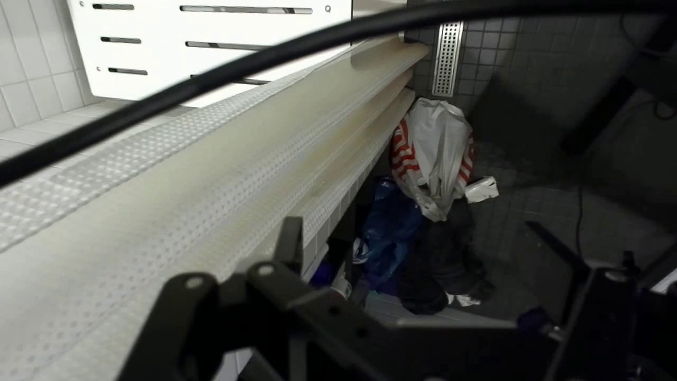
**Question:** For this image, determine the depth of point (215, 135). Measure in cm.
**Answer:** The camera is 44.3 cm from point (215, 135).

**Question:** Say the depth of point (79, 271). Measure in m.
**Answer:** It's roughly 0.276 m from the lens.

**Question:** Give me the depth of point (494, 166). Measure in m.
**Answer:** Depth: 1.623 m.

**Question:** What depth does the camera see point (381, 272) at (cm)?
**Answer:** Maybe 165.3 cm.

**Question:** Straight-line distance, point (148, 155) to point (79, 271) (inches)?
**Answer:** Roughly 4.6 in in a straight line.

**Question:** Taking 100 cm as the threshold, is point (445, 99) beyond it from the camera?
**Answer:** yes

